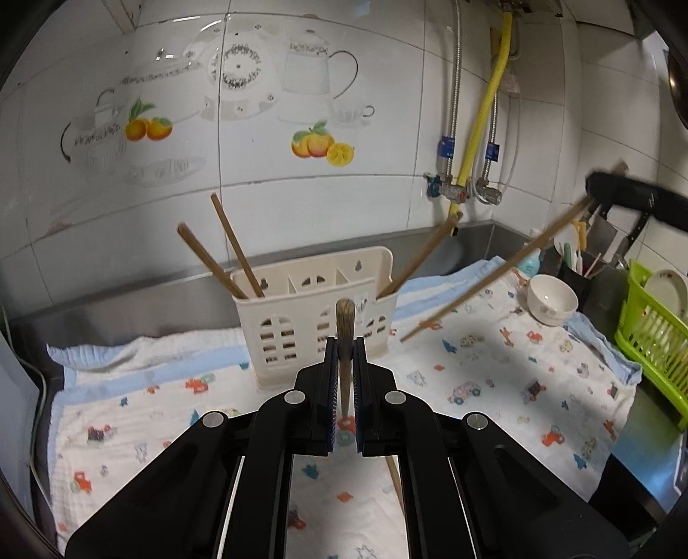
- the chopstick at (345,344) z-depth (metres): 0.114
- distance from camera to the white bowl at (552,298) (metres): 0.464
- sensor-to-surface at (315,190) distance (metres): 0.377
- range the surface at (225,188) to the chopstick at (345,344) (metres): 0.290
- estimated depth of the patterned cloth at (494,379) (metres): 0.328
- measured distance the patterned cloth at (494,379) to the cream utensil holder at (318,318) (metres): 0.275
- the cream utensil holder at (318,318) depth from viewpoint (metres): 0.276
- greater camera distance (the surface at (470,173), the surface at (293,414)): surface at (470,173)
